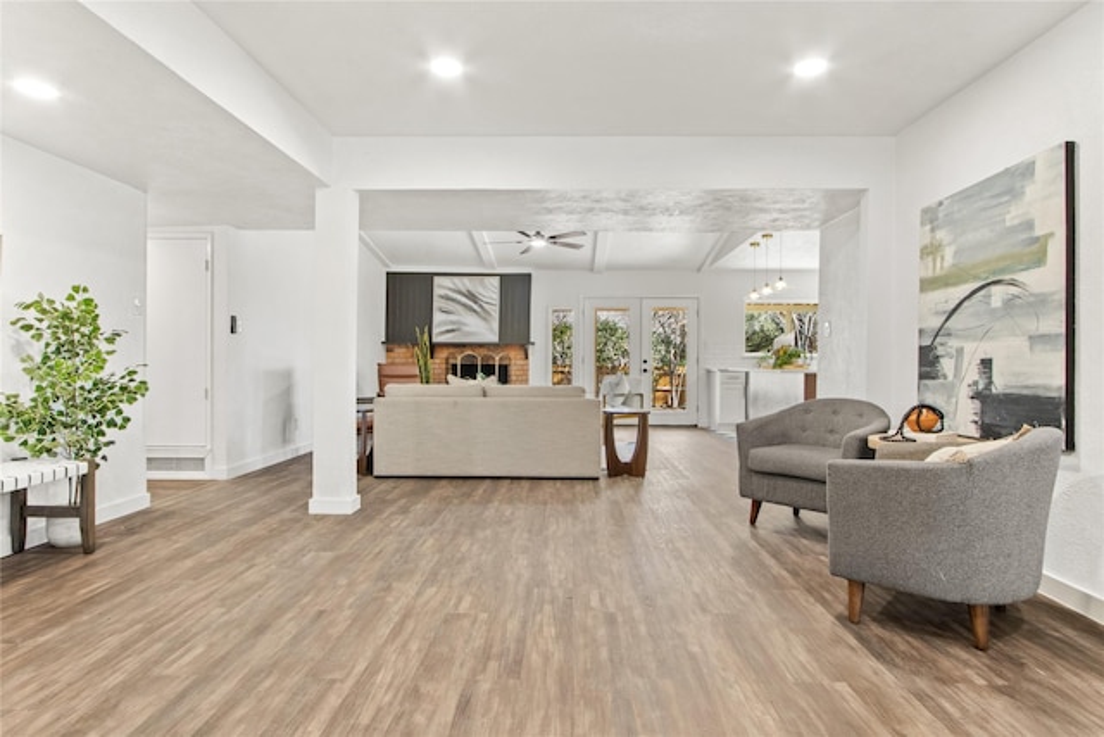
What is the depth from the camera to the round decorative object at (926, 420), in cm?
338.1
